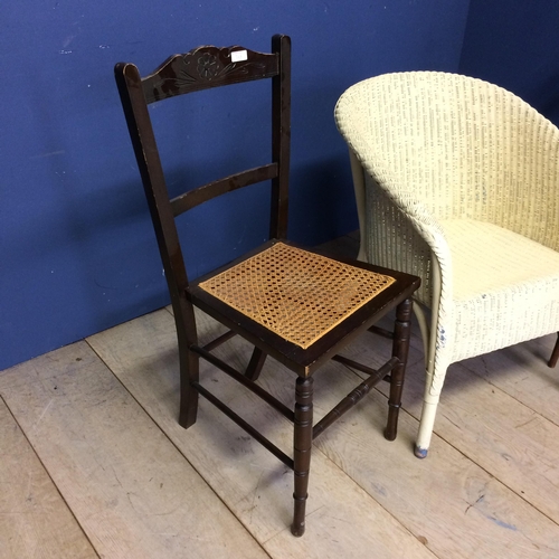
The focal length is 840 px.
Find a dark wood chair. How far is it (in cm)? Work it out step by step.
Location: (266, 276)
Edge pixels: (176, 55), (303, 531)
Size in the image = sqrt((303 - 176)^2 + (531 - 55)^2) = 493 px
Physical size: about 104.9 cm
Depth = focal length * physical size / size in the image = 840 * 104.9 / 493 = 178.7 cm
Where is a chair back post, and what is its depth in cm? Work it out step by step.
Location: (155, 195)
Edge pixels: (124, 63), (191, 342)
Size in the image = sqrt((191 - 124)^2 + (342 - 63)^2) = 287 px
Physical size: about 58.0 cm
Depth = focal length * physical size / size in the image = 840 * 58.0 / 287 = 169.8 cm
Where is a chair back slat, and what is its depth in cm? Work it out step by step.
Location: (223, 187)
Edge pixels: (172, 206), (276, 167)
Size in the image = sqrt((276 - 172)^2 + (206 - 167)^2) = 111 px
Physical size: about 24.5 cm
Depth = focal length * physical size / size in the image = 840 * 24.5 / 111 = 185.4 cm
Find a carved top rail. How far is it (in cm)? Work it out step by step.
Location: (208, 70)
Edge pixels: (142, 83), (278, 57)
Size in the image = sqrt((278 - 142)^2 + (83 - 57)^2) = 138 px
Physical size: about 28.4 cm
Depth = focal length * physical size / size in the image = 840 * 28.4 / 138 = 172.9 cm
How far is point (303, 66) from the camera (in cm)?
244.1
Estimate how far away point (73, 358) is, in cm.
232.1
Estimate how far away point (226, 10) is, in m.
2.19
